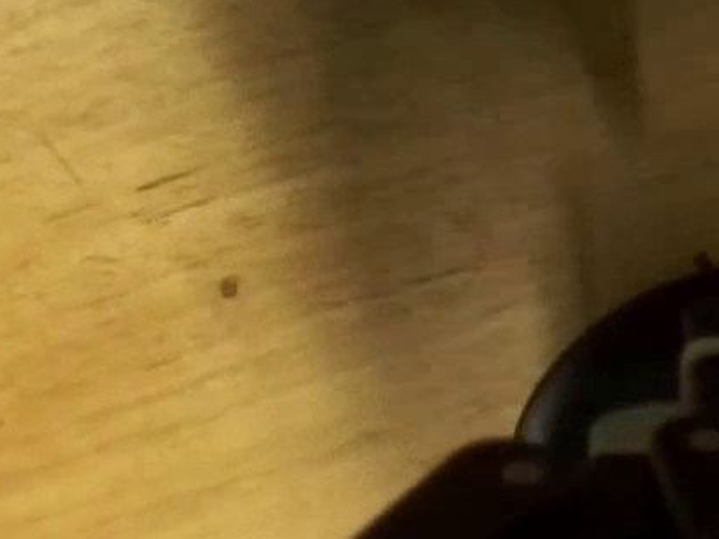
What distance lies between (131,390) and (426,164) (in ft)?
0.249

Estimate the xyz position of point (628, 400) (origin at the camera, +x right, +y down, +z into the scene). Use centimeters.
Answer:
(5.2, 2.5, 24.1)

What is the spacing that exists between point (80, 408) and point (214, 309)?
3.5 centimetres

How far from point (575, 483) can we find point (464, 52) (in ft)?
0.423

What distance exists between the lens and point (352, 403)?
26.3 centimetres

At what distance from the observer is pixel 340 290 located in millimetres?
254

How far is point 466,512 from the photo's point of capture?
0.376ft

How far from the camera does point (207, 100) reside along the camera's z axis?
0.243 meters

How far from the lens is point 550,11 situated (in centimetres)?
22.8

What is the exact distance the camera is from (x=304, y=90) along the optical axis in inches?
9.45

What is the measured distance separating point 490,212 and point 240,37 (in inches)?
2.22

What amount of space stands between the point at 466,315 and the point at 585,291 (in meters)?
0.024

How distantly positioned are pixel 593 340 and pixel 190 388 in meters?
0.081

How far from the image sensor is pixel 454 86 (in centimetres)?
23.6

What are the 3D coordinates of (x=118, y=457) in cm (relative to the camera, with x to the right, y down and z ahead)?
(-4.7, 3.8, 27.4)

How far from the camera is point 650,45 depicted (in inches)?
8.98

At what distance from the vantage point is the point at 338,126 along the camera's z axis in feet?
0.793

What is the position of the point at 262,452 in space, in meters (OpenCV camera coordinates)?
(-0.019, 0.037, 0.269)
